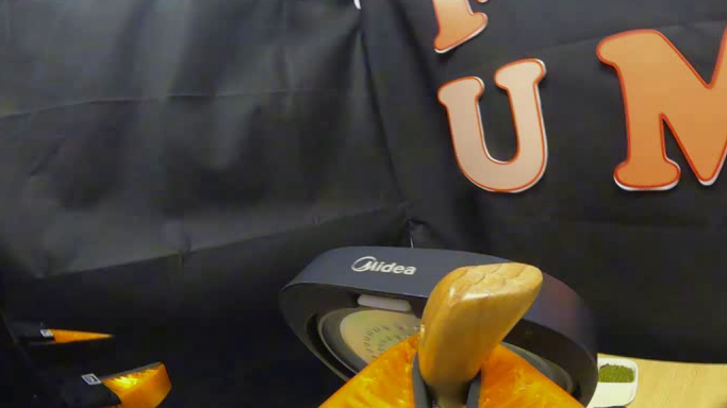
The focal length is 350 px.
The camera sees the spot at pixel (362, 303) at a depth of 17.3 centimetres.
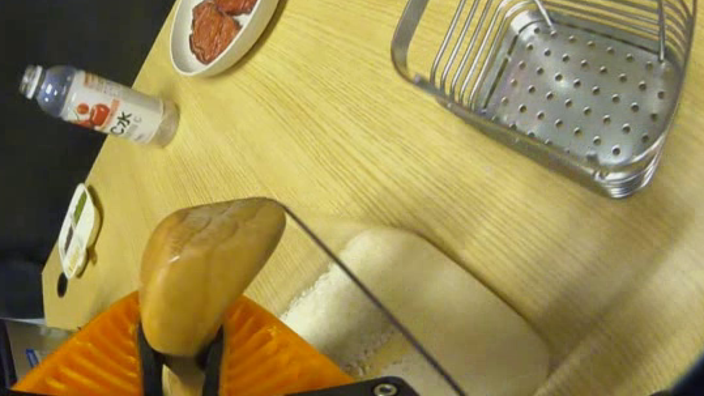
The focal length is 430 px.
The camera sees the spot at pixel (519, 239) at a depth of 20.9 centimetres.
